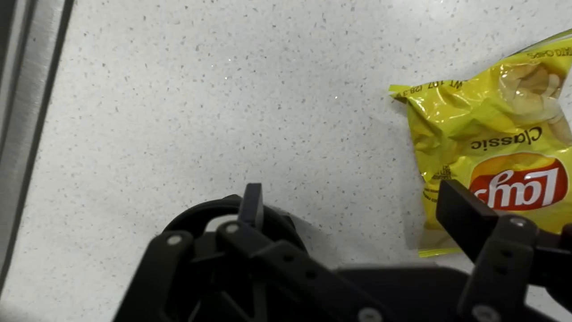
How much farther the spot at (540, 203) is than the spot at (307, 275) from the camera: 0.15 metres.
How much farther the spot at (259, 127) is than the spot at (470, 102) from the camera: 0.06 metres.
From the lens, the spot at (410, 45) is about 0.26 metres away.
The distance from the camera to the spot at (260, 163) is 0.29 metres.
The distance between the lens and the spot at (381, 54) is 0.26 metres.
